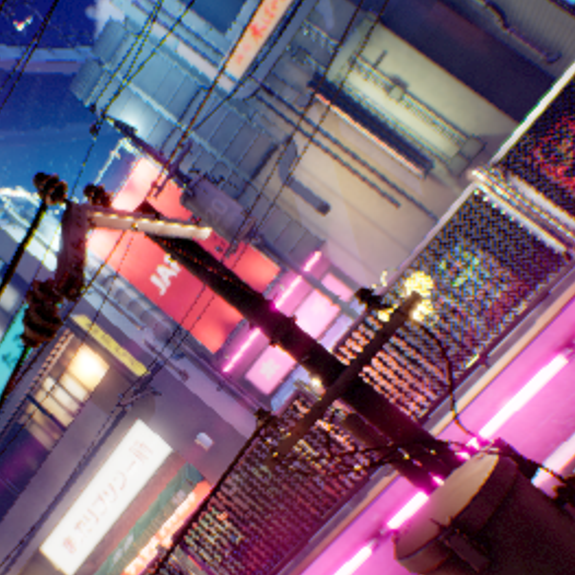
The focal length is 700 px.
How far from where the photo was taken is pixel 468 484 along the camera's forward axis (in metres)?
3.90

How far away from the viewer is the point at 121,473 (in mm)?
18637

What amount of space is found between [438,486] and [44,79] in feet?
130

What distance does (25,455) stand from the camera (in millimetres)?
19808

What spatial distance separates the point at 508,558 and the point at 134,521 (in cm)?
1697

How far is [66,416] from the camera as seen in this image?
19.5 meters

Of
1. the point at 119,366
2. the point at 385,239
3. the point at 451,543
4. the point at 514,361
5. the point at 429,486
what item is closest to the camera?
the point at 451,543

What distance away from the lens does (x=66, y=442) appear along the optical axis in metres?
18.8

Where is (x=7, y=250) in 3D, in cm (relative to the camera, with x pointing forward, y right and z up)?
(1897, -785, 100)

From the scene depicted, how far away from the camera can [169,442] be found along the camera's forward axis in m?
18.2

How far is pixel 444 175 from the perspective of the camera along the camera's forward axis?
18.7 m

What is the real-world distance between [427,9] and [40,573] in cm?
1941

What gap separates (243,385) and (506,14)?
11.1m

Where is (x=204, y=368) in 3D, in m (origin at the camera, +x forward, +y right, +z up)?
(19.50, -2.40, -2.35)

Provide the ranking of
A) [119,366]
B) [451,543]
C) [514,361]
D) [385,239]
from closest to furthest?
[451,543], [514,361], [119,366], [385,239]

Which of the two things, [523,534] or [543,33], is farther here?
[543,33]

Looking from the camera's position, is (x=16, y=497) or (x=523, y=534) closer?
(x=523, y=534)

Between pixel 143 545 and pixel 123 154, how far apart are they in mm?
36672

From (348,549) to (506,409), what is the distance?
78.8 inches

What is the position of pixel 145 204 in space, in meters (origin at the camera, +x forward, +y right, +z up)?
(5.21, -1.07, 0.58)

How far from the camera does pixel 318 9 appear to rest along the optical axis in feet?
62.8

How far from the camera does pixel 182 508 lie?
726 inches
